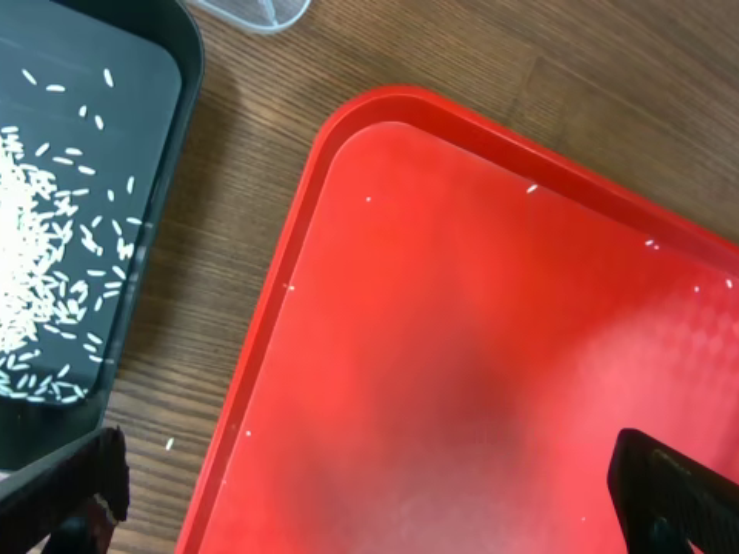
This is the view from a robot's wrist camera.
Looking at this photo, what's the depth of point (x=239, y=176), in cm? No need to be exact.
The camera is 23 cm from point (x=239, y=176).

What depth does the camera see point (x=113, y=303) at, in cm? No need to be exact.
About 22 cm from the camera.

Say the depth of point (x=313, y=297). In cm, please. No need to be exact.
25 cm.

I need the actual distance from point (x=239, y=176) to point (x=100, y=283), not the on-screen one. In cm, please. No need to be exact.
About 8 cm.

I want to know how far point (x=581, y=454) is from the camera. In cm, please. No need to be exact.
Somewhere near 32 cm.

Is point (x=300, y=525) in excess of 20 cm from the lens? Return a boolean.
True

